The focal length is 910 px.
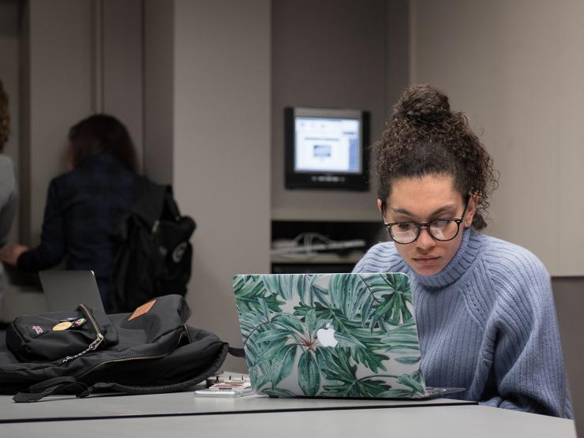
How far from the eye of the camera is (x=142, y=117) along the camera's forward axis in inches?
178

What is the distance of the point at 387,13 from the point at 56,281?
3110 millimetres

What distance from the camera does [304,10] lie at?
465cm

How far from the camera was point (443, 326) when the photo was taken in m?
1.96

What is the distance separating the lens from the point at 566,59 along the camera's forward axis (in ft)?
10.0

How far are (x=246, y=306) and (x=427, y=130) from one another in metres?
0.62

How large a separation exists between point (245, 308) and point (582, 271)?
65.9 inches

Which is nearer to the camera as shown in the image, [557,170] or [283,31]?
[557,170]

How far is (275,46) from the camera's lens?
15.0 ft

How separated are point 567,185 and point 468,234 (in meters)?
1.20

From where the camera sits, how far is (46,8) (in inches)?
170

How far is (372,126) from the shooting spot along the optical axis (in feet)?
15.5

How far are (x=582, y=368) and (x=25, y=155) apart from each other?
9.60 feet

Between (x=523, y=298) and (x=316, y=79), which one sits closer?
(x=523, y=298)

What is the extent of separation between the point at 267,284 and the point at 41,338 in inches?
22.2

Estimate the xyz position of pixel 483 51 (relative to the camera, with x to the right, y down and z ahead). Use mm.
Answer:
(768, -671, 3645)

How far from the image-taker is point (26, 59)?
4.41m

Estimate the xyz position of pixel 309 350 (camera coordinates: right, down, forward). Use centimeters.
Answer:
(3, 23, 156)

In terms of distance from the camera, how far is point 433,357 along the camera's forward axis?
1916mm

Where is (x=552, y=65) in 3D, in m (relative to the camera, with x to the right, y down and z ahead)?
(0.90, -0.53, 3.14)

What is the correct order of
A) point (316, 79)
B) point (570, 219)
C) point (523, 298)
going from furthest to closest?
point (316, 79)
point (570, 219)
point (523, 298)

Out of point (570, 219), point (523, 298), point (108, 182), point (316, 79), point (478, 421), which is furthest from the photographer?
point (316, 79)

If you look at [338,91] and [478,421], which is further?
[338,91]
